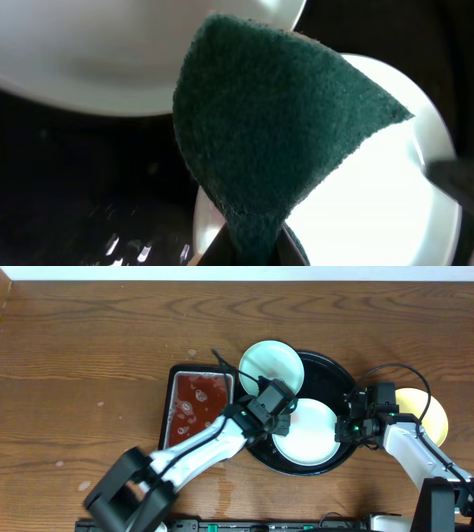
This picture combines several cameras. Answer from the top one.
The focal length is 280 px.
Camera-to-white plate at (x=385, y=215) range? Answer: About 0.189 m from the camera.
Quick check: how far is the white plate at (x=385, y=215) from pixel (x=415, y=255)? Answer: 0.044 m or so.
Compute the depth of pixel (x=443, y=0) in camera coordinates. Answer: Pixel (x=443, y=0) sits about 0.207 m away.
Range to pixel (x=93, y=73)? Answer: The depth is 0.137 m.
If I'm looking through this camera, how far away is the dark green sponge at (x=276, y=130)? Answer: It's about 0.071 m away.
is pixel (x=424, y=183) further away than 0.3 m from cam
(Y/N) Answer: N
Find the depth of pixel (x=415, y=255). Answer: The camera is 0.197 m from pixel (x=415, y=255).
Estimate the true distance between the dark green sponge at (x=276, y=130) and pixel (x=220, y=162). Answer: I'd say 0.017 m.
